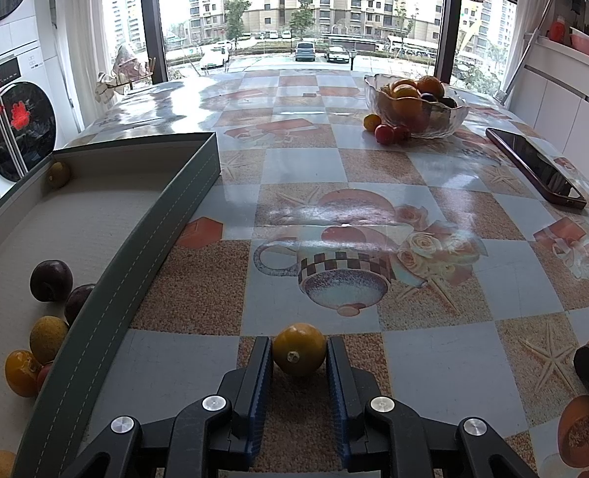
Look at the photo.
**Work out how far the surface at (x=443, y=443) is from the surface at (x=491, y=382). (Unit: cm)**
7.3 centimetres

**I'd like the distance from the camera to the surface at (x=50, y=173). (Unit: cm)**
23.5 centimetres

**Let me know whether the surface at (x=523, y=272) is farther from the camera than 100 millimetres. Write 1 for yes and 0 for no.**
1

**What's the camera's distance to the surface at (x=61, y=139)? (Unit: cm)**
131.7 centimetres

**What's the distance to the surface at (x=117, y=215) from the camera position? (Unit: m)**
0.201 metres

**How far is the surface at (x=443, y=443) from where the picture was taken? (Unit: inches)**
2.3 inches

